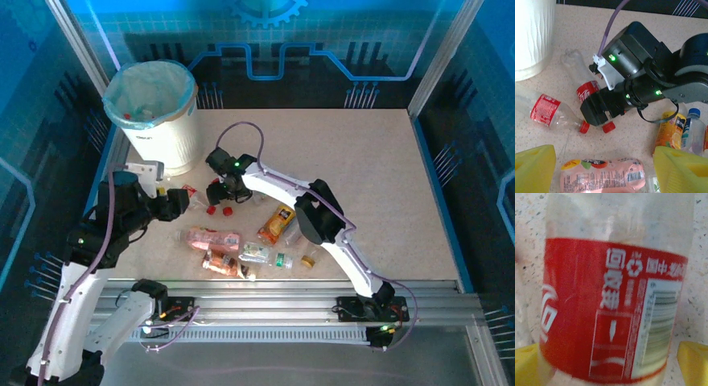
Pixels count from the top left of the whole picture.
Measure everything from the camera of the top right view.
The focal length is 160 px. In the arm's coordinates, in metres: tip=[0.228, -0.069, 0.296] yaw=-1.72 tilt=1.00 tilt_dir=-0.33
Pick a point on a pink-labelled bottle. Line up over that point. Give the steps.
Pink-labelled bottle: at (602, 175)
Where the gripper would land: (571, 171)
Gap right in the image ≈ 0.058 m
Gap up in the image ≈ -0.004 m
Image right, in the arm's axes = (cos(yaw), sin(yaw)) = (cos(-1.72), sin(-1.72)) = (-0.149, -0.989)
Image up, in the arm's axes = (-sin(yaw), cos(yaw)) = (0.989, -0.149)
Move = gap right × image right + gap up × image up = 0.058 × (-0.149, -0.989) + (-0.004) × (0.989, -0.149) = (-0.013, -0.057) m
Goal = tip + move = (0.228, -0.069) + (-0.013, -0.057) = (0.215, -0.126) m
Distance to move = √((-0.013)² + (-0.057)²) = 0.058 m
Lined up before moving (within 0.02 m)? 0.058 ≥ 0.02, so no
